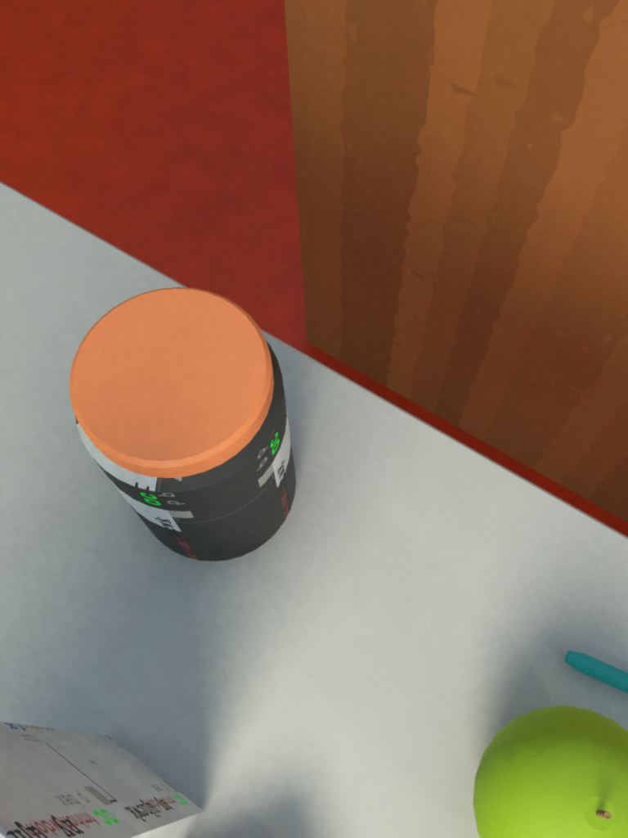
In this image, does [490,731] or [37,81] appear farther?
[37,81]

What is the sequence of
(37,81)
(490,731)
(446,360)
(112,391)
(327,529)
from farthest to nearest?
(37,81)
(446,360)
(327,529)
(490,731)
(112,391)

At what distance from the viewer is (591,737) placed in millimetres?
311

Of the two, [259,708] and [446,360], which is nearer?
[259,708]

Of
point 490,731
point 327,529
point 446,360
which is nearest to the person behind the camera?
point 490,731

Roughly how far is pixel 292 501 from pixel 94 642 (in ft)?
0.409

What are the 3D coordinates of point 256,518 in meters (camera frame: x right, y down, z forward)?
(-0.027, 0.047, 0.367)

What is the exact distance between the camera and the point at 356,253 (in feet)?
3.351

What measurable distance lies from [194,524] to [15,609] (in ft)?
0.431

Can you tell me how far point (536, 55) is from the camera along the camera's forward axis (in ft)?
2.070

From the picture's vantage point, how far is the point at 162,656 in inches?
15.46

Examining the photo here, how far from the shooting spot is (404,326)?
1103 millimetres

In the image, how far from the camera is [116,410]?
0.296 m

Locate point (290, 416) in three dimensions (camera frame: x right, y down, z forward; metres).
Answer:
(-0.013, -0.002, 0.446)

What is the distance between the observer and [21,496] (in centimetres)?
43.0

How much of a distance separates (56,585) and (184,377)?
173mm

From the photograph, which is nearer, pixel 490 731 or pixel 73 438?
pixel 490 731

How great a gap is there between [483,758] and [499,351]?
74.0 centimetres

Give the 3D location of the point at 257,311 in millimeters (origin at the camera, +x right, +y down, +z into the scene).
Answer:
(-99, -190, 1367)

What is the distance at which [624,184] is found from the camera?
26.94 inches

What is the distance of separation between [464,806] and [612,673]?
0.312 feet

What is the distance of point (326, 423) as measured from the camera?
0.443 metres
